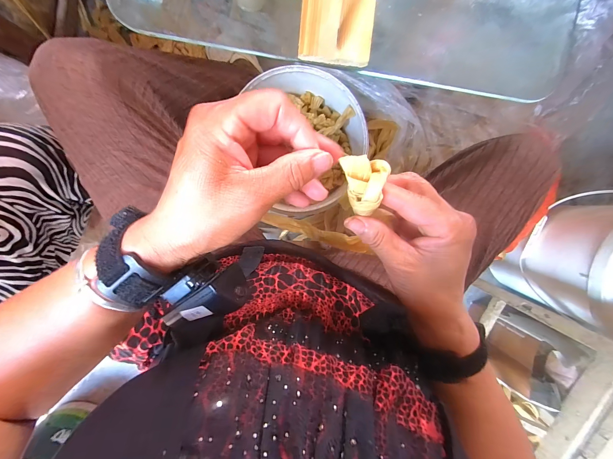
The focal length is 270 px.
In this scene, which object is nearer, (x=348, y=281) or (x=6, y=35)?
(x=348, y=281)

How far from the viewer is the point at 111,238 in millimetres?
159

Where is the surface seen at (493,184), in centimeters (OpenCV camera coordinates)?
(23.3, -5.7, 33.5)

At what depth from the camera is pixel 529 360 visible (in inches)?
23.76

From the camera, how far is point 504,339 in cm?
66.8

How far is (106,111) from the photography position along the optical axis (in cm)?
30.3

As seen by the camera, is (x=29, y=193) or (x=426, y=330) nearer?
(x=426, y=330)

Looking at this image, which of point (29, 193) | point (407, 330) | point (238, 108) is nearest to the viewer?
point (238, 108)

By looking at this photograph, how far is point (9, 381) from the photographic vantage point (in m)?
0.171

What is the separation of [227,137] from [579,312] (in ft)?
2.390

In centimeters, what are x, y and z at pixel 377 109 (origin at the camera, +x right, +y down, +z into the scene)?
(13.5, -23.0, 51.3)

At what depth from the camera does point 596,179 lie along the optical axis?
28.95 inches

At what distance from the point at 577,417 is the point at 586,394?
3.9 cm

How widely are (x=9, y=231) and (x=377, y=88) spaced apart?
0.587m

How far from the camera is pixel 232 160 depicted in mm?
153

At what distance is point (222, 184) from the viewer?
0.486ft

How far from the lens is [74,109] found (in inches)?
11.46

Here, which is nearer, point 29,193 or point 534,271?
point 29,193

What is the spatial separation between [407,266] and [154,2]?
1.158 ft

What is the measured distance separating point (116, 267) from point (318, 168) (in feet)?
0.441

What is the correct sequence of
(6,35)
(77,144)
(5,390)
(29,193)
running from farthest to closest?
1. (6,35)
2. (29,193)
3. (77,144)
4. (5,390)

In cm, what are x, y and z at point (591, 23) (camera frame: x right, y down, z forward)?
(32.1, -23.2, 30.3)

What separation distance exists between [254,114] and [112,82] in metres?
0.264
